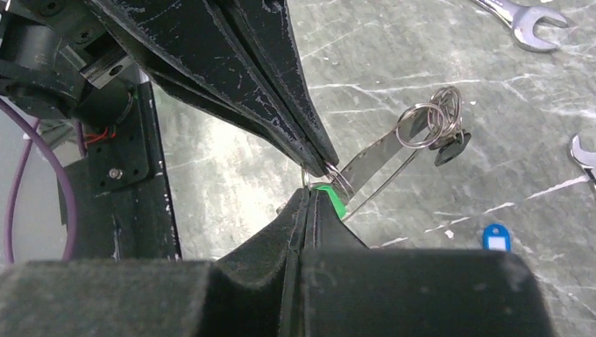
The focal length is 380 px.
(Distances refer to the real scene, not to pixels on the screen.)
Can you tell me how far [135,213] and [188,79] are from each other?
316 millimetres

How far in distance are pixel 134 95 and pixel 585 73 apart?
1.539ft

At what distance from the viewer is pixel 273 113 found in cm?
13.1

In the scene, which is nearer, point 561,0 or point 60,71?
point 60,71

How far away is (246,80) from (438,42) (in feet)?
1.049

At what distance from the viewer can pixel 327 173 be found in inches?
6.44

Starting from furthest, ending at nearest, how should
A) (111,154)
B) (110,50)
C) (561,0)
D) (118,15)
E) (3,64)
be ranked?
(111,154) → (561,0) → (3,64) → (110,50) → (118,15)

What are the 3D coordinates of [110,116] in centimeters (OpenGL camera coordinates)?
(-20.2, 5.7, -42.5)

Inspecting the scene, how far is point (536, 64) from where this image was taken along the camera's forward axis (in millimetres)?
346

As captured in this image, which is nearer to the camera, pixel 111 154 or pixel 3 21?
pixel 3 21

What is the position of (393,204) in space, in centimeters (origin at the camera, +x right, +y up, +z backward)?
(9.0, -3.4, -35.3)

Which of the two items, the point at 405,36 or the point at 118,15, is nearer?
the point at 118,15

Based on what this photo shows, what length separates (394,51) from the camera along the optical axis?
1.264ft

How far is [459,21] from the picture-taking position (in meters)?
0.375

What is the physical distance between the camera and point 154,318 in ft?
0.105

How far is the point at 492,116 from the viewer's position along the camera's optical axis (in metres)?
0.346

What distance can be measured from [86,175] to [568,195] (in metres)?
0.489

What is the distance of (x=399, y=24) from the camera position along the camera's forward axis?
0.391 metres

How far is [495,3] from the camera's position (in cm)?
36.4

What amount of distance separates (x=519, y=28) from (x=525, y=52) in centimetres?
2.5

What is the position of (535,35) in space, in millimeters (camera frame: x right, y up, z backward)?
(235, 132, -351)

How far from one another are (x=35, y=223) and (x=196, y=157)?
198 mm

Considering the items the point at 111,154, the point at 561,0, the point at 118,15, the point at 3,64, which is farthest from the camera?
the point at 111,154
